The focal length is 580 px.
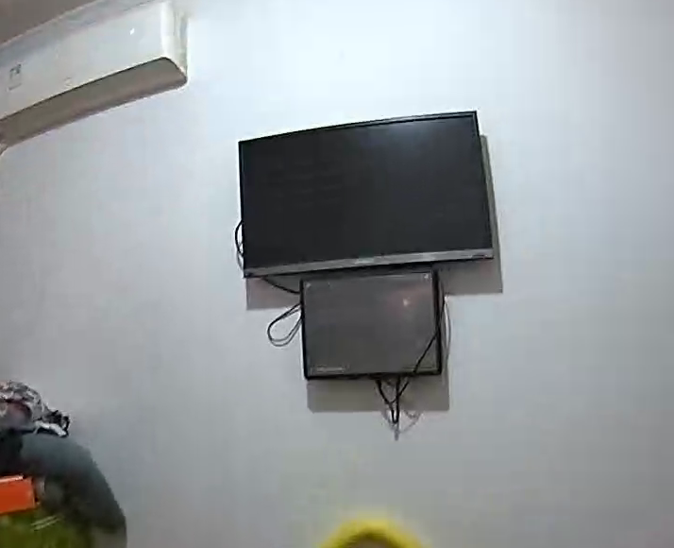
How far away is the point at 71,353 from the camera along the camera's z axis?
6.373 feet

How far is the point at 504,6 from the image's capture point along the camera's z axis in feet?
5.79

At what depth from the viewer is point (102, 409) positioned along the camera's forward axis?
187.7 centimetres

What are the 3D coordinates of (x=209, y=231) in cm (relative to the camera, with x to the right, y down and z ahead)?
(-41.1, -14.5, 187.9)

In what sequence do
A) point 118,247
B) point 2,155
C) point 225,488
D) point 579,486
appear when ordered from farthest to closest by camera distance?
point 2,155 → point 118,247 → point 225,488 → point 579,486

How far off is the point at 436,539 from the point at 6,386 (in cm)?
149.7

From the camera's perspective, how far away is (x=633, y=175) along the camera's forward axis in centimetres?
159.3

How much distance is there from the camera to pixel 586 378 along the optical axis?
1.54 m

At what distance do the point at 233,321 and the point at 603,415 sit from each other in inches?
45.37

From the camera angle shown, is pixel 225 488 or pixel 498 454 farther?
pixel 225 488

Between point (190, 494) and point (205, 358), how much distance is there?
0.45 metres

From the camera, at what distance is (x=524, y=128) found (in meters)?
1.69

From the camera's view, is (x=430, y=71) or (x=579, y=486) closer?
(x=579, y=486)

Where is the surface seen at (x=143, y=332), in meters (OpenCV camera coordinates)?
(-0.646, 0.180, 1.885)

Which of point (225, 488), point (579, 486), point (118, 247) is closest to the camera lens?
point (579, 486)

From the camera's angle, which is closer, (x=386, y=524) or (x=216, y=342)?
(x=386, y=524)

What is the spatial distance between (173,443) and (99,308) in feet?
1.82

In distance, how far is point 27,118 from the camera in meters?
2.10

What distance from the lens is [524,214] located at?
1.65m

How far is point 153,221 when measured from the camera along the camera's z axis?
6.358 ft

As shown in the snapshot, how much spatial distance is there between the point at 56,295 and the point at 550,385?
67.67 inches

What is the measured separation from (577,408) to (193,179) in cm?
140.3

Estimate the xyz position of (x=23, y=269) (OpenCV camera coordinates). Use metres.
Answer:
(-1.213, -0.069, 2.060)
